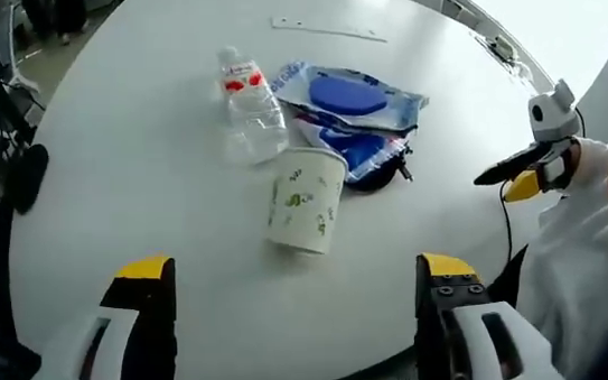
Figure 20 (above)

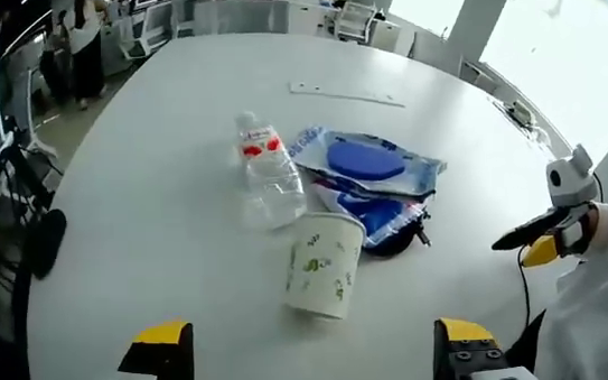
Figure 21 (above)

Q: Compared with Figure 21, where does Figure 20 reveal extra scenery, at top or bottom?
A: Bottom.
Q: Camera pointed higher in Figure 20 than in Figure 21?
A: No.
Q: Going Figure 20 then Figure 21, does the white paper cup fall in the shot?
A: Yes.
